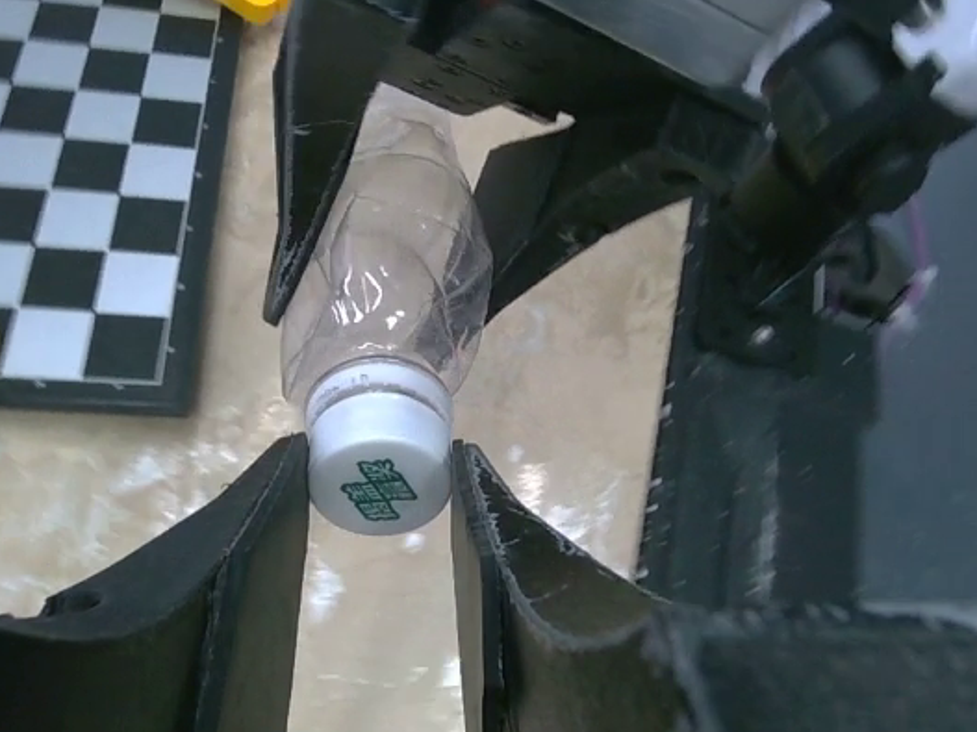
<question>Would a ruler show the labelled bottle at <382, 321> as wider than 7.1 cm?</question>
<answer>no</answer>
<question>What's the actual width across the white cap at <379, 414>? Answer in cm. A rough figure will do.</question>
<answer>About 3 cm across.</answer>
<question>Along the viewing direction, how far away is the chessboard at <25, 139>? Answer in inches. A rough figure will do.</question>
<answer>Roughly 15 in from the viewpoint.</answer>
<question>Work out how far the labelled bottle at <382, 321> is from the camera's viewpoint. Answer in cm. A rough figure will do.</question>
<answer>Somewhere near 16 cm.</answer>
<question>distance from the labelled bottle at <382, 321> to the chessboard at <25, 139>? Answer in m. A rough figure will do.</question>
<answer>I'd say 0.32 m.</answer>
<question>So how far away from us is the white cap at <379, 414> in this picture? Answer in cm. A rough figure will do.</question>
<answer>About 14 cm from the camera.</answer>
